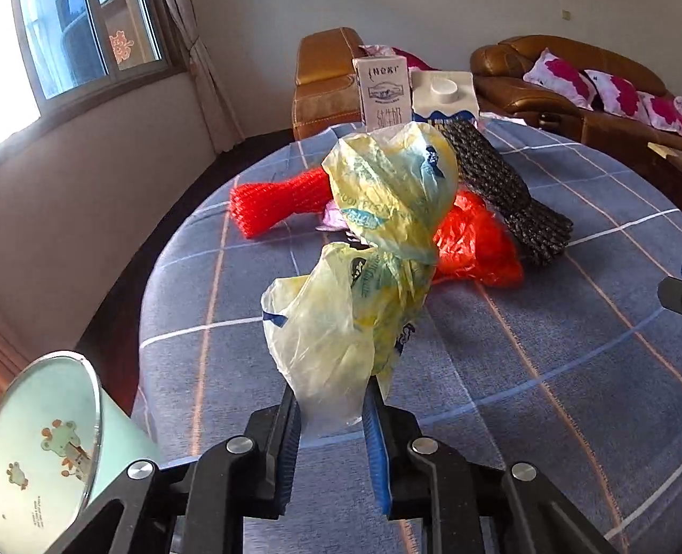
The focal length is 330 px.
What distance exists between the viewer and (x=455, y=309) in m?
0.190

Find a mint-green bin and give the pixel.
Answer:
(43, 458)

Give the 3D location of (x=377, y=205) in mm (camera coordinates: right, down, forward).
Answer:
(12, -24, 107)

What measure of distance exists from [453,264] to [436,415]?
3.57 inches

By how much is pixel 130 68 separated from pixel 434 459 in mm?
2127

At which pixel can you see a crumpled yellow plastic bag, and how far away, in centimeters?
(384, 202), 10.7 centimeters

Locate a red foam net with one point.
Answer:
[277,202]

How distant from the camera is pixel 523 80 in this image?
1.603 metres

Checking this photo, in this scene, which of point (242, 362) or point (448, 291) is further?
point (448, 291)

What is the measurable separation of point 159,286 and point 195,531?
243 millimetres

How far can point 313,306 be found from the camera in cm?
9.5

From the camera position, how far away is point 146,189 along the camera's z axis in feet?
4.842

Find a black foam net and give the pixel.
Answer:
(506, 187)

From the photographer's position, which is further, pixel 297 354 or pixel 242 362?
pixel 242 362

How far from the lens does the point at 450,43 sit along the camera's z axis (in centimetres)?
190.9

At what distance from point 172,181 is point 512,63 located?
231.6cm

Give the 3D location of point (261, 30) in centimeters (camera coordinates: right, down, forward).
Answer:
(-55.1, -180.9, 184.8)

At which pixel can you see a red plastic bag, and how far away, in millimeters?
(474, 240), 178 millimeters

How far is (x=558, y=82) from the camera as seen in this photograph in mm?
1445

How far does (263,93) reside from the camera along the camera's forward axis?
2.171 metres

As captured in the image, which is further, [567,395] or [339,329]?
[567,395]

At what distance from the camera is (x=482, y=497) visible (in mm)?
60
